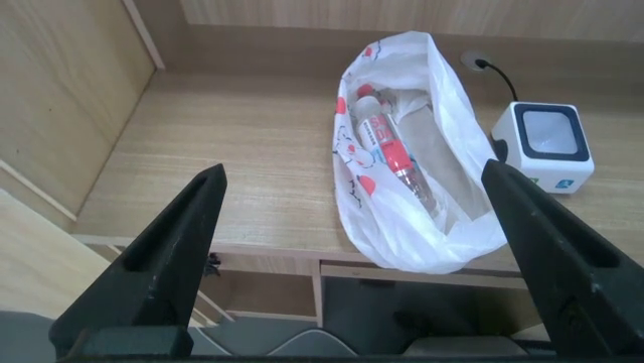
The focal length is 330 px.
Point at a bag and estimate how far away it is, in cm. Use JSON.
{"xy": [415, 243], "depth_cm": 32.8}
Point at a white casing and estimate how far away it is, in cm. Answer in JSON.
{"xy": [546, 170], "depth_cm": 40.8}
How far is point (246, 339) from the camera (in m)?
0.945
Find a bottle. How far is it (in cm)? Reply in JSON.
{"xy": [380, 142], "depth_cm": 42.3}
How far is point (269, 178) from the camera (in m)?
0.450
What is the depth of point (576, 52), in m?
0.617
